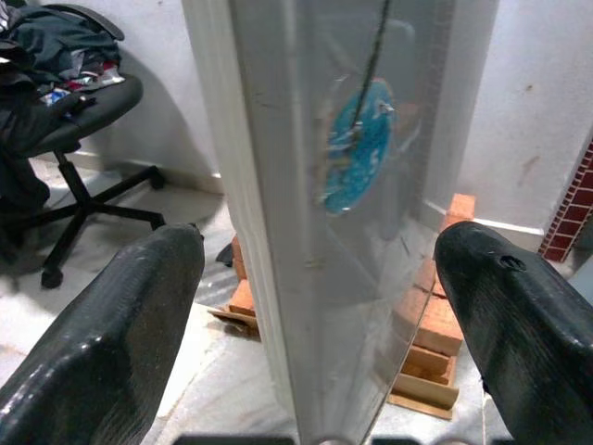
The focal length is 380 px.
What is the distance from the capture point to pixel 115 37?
1.127 m

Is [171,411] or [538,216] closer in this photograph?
[171,411]

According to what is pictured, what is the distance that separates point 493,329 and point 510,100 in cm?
99.8

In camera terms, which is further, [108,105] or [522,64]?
[108,105]

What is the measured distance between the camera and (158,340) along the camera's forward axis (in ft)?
0.237

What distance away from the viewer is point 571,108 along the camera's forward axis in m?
0.861

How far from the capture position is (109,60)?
112.2 centimetres

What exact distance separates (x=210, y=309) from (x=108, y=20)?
0.937 m

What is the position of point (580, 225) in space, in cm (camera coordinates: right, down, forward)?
(73.6, 0.9, 96.9)

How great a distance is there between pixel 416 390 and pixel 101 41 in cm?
125.9

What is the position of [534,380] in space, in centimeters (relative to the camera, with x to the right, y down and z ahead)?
(4.0, 2.7, 6.4)

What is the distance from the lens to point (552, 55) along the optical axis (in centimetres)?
82.4

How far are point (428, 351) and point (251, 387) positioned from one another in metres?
0.404

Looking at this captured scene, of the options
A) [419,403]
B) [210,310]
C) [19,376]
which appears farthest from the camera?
[210,310]

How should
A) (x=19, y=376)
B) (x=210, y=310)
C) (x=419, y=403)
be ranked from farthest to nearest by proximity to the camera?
(x=210, y=310)
(x=419, y=403)
(x=19, y=376)

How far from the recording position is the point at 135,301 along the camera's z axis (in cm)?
6.4

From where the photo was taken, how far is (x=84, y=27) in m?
1.116

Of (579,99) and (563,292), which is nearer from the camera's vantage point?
(563,292)

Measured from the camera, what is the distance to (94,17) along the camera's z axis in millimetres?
1136

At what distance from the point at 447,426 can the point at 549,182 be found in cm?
65.7

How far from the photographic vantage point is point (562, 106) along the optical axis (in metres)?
0.865

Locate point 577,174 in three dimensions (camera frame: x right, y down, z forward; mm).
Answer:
(685, -117, 912)
